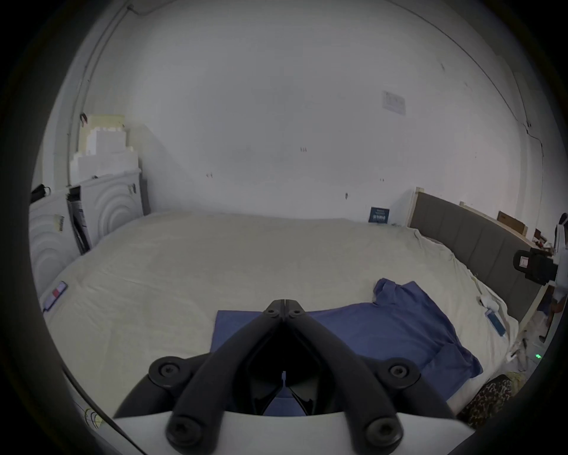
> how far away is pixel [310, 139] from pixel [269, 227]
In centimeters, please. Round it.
64 cm
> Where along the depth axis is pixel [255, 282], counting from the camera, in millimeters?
491 mm
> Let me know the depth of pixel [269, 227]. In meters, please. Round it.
0.91 m
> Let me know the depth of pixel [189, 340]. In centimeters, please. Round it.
28 cm
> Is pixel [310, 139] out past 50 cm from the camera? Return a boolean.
true
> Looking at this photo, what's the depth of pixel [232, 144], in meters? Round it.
1.01 m
